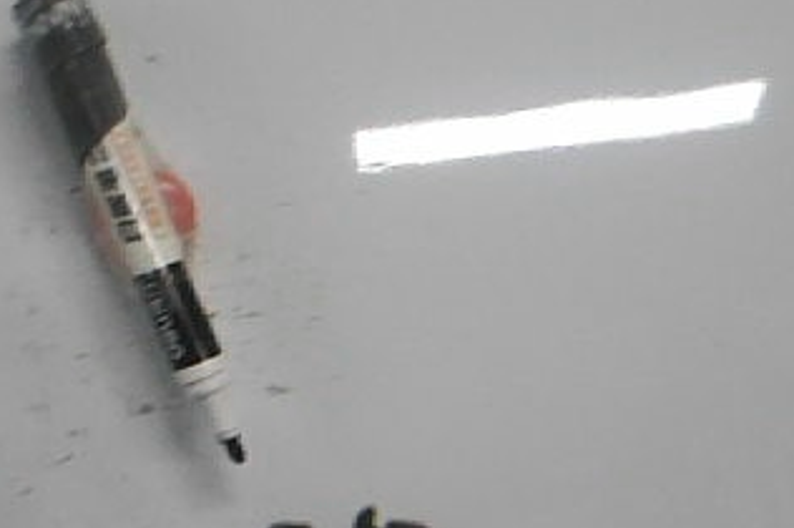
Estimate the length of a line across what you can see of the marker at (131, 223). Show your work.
True size ≈ 1.8 cm
Opposite edges: (104, 235), (167, 210)
Size in the image = √((167 − 104)² + (235 − 210)²) = 68 px
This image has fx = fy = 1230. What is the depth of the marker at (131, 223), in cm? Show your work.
Distance = focal length × true size ÷ size in the image = 1230 × 1.8 ÷ 68 = 32.6 cm
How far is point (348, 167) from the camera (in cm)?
35.2
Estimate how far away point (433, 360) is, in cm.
35.8
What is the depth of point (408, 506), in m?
0.361
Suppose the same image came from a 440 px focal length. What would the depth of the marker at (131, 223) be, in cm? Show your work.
Distance = focal length × true size ÷ size in the image = 440 × 1.8 ÷ 68 = 11.6 cm
